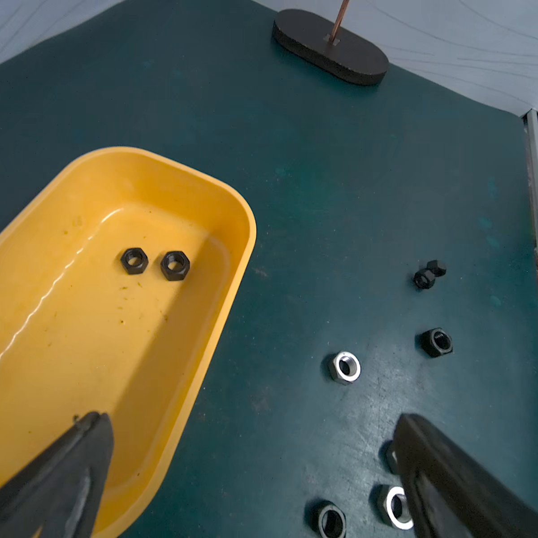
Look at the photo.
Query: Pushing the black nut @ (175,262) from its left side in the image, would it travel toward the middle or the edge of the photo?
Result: the middle
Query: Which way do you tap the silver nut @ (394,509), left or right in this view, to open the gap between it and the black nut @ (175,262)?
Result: right
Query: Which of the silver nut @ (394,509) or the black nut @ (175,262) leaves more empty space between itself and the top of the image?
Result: the silver nut
